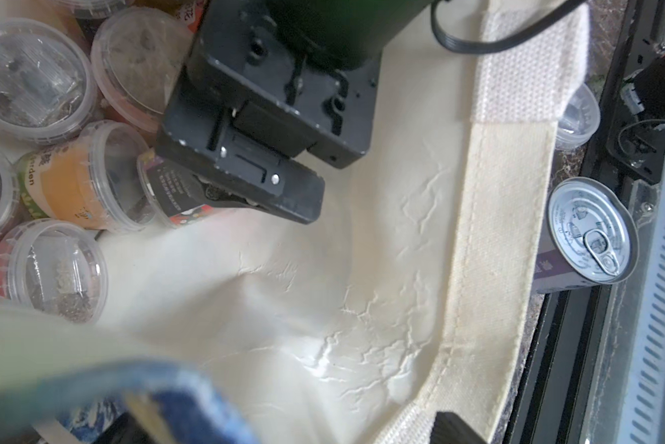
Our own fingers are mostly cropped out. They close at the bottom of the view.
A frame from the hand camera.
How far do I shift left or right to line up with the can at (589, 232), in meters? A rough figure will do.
0.22 meters to the right
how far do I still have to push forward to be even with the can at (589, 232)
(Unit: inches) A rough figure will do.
6 inches
